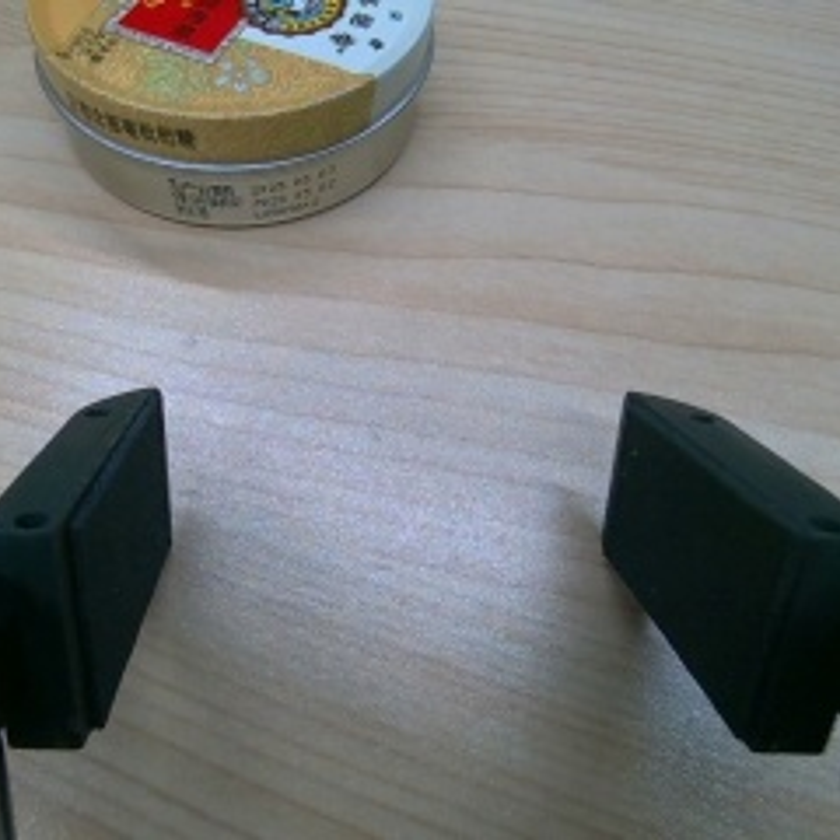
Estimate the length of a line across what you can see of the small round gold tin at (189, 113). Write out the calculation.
Physical size: about 5.8 cm
Endpoints: (61, 113), (411, 113)
Size in pixels = 411 - 61 = 350 px
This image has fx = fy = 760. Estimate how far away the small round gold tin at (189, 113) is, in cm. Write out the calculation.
Depth = focal length * physical size / size in pixels = 760 * 5.8 / 350 = 12.6 cm
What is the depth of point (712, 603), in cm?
7.2
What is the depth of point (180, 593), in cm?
10.3
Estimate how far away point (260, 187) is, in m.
0.126
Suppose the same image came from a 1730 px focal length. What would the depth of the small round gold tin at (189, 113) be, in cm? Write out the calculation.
Depth = focal length * physical size / size in pixels = 1730 * 5.8 / 350 = 28.7 cm
